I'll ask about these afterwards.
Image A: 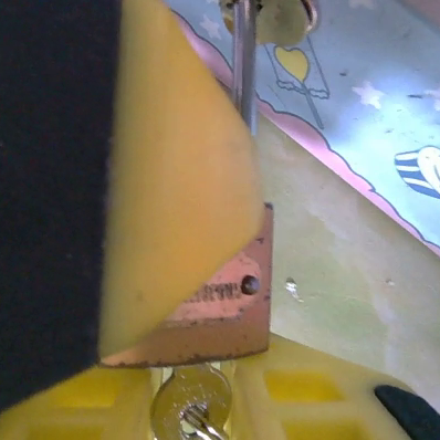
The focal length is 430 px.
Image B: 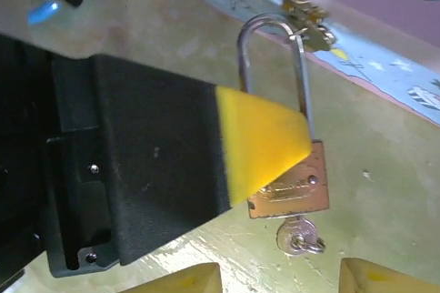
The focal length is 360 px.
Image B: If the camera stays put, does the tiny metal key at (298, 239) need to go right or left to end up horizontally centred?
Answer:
left
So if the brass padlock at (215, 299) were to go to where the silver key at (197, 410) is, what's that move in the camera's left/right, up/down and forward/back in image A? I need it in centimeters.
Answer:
left by 0.3, down by 2.1, forward by 0.6
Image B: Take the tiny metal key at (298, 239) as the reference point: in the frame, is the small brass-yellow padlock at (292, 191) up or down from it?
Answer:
up
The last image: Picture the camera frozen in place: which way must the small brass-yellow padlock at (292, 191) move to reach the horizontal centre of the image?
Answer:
left
